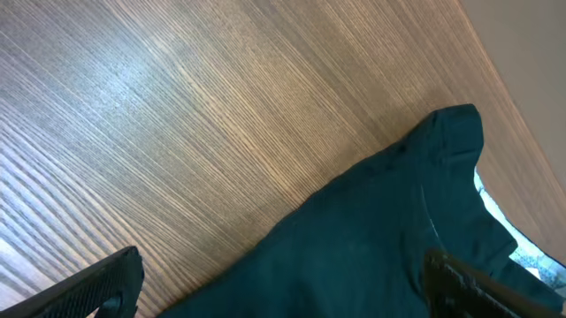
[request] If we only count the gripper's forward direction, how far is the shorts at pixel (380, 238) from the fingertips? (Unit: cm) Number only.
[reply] 20.0
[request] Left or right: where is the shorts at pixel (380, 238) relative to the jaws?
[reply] right
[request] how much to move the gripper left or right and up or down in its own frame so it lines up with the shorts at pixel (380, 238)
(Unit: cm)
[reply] right 11.8, down 16.8
